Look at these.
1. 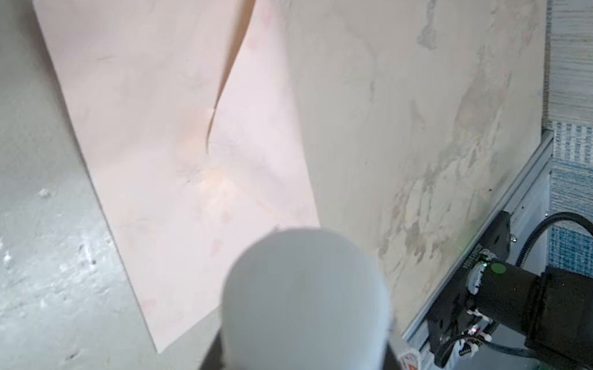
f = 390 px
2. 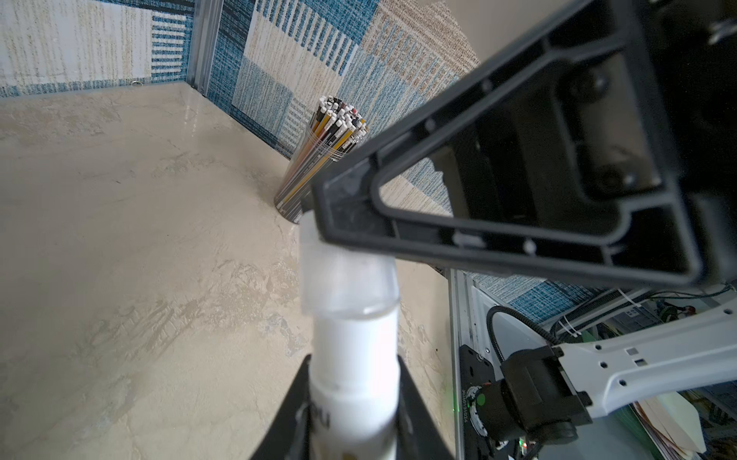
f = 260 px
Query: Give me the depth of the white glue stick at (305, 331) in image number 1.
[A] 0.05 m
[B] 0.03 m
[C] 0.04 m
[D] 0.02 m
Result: [A]
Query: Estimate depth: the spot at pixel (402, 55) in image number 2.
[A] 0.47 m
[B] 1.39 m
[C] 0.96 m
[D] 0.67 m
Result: [A]
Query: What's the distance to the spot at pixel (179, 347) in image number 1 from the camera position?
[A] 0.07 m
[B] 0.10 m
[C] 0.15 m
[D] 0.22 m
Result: [D]
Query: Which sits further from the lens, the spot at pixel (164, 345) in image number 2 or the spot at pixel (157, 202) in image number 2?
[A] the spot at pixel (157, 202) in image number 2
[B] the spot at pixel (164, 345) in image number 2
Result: [A]
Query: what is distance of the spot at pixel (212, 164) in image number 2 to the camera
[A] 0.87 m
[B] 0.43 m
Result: [B]
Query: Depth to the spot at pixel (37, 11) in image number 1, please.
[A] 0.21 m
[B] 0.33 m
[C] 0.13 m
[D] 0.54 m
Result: [C]
